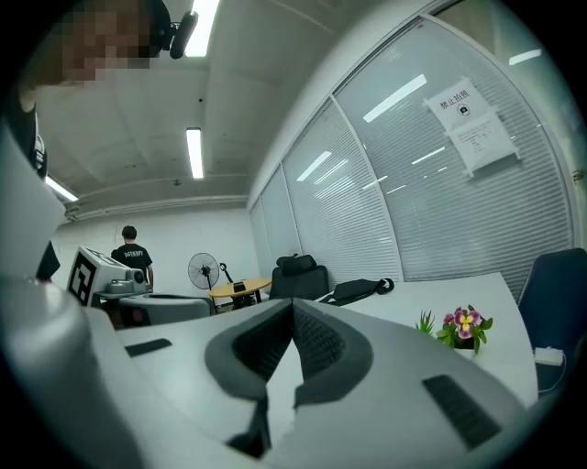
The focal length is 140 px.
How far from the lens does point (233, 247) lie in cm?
342.9

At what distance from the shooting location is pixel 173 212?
2.96 meters

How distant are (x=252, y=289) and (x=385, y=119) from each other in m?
2.05

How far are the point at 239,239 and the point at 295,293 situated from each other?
8.904ft

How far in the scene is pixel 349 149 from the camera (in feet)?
3.05

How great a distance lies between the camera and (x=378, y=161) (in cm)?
76.8

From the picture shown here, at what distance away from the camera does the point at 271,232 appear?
243.0 centimetres

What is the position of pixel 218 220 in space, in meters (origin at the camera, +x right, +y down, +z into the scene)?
(-1.983, -0.345, 3.417)

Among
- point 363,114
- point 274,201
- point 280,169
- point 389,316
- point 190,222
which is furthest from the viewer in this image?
point 190,222

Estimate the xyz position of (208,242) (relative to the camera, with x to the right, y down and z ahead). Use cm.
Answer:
(-215.6, 23.1, 320.7)

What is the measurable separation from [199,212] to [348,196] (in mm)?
3684

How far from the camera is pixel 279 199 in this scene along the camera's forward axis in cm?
203.0

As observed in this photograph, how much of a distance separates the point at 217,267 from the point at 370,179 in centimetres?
328.2

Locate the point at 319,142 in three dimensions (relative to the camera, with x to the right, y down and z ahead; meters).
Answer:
(0.252, -0.873, 1.178)

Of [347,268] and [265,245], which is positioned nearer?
[347,268]

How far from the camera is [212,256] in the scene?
2.89m

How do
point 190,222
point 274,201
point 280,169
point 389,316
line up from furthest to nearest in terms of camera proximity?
1. point 190,222
2. point 274,201
3. point 280,169
4. point 389,316

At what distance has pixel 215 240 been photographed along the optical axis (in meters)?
3.29

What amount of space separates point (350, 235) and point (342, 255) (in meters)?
0.20

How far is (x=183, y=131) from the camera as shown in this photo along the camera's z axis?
6.116ft

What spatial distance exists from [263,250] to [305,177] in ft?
6.57

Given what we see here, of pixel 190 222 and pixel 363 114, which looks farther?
pixel 190 222

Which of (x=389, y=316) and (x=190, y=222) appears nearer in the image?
(x=389, y=316)
